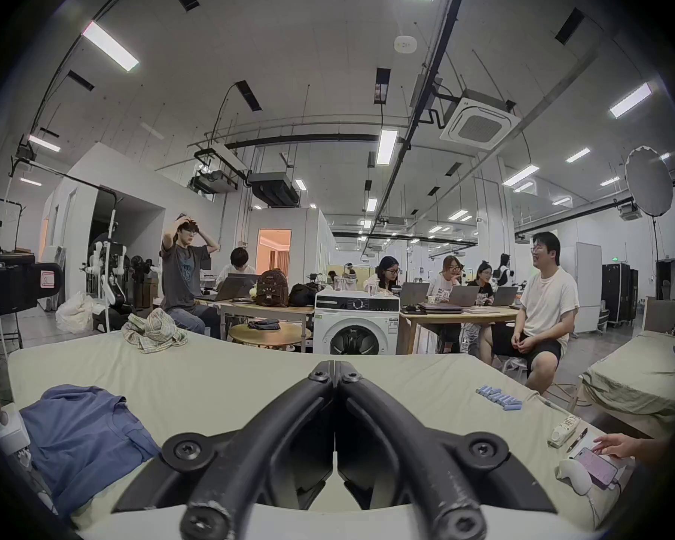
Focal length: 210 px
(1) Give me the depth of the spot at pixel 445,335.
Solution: 1.99 metres
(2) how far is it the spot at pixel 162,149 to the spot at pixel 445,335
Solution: 9.00 metres
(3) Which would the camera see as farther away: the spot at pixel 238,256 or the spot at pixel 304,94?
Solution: The spot at pixel 304,94
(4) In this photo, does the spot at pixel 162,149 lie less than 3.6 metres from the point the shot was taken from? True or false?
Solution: False
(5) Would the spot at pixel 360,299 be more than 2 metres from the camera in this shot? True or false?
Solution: False
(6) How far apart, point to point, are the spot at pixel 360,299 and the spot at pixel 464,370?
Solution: 0.80 metres
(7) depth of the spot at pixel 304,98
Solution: 4.03 metres
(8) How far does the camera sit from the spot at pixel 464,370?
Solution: 0.78 metres
